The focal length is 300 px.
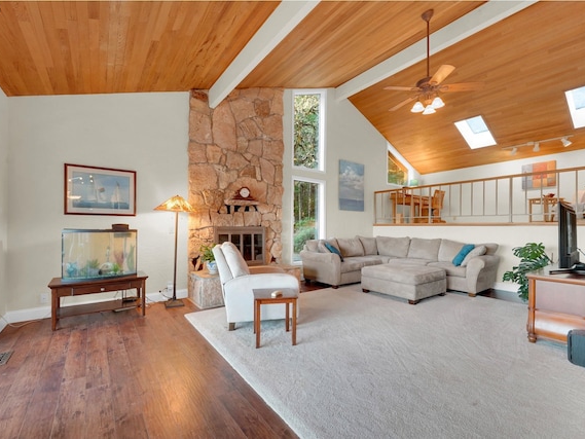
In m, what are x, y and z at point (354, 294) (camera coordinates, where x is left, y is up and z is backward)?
(-0.96, -1.17, -4.70)

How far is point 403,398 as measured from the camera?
6.39 feet

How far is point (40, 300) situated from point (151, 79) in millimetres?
3042

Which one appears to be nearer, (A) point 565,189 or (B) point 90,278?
(B) point 90,278

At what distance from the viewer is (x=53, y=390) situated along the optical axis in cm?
196

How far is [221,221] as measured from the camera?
4.98 metres

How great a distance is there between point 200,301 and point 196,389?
2026mm

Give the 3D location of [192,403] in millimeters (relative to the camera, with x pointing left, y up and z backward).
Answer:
(636, -1168, -1865)

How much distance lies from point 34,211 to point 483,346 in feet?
16.3

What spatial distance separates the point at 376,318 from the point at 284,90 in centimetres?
462

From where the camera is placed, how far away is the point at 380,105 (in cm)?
698

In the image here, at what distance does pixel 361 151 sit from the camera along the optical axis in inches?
292

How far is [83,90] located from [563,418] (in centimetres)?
531

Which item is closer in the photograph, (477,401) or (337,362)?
(477,401)

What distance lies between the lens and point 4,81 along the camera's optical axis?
2.90 m

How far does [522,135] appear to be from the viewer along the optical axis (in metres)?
6.61

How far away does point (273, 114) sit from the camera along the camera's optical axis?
5747 mm

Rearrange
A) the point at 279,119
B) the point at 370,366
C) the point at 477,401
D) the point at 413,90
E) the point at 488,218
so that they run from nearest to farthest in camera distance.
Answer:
the point at 477,401
the point at 370,366
the point at 413,90
the point at 279,119
the point at 488,218

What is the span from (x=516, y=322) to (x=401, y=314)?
3.99 feet

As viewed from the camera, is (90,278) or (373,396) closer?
(373,396)

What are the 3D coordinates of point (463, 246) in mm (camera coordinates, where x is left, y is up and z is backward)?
(-3070, -480, -5488)

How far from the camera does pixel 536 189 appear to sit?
23.3 ft

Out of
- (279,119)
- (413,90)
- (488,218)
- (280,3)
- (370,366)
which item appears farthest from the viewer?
(488,218)
